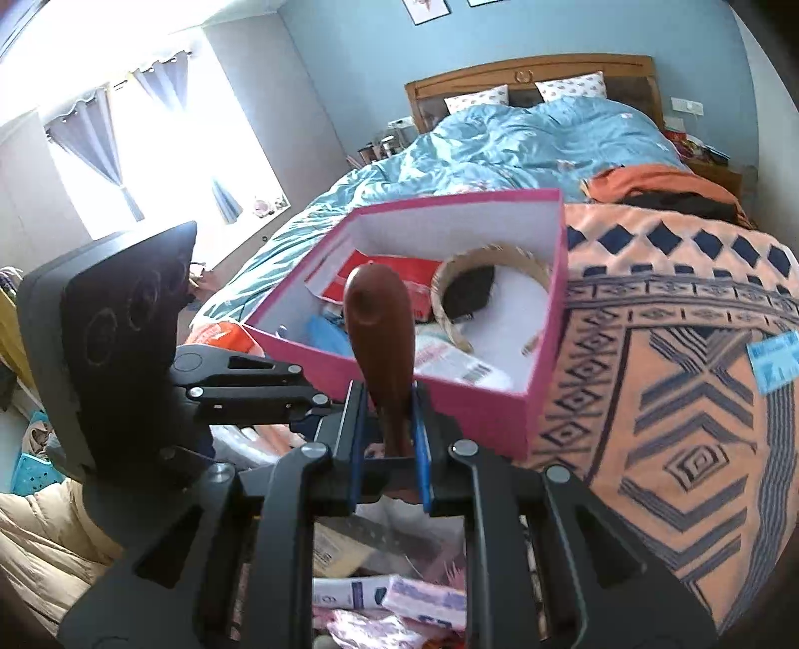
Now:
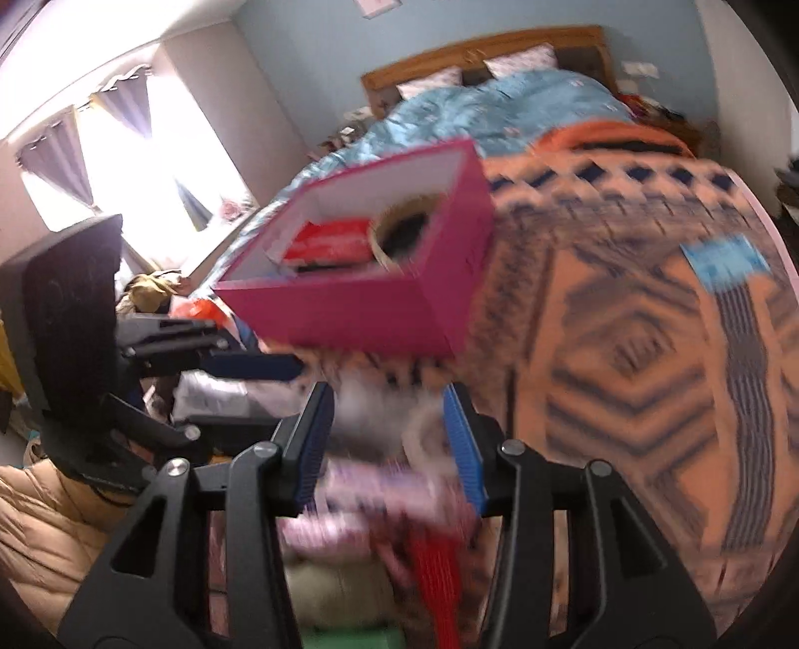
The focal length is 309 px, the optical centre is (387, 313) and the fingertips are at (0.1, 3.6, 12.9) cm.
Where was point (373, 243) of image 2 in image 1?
[434, 298]
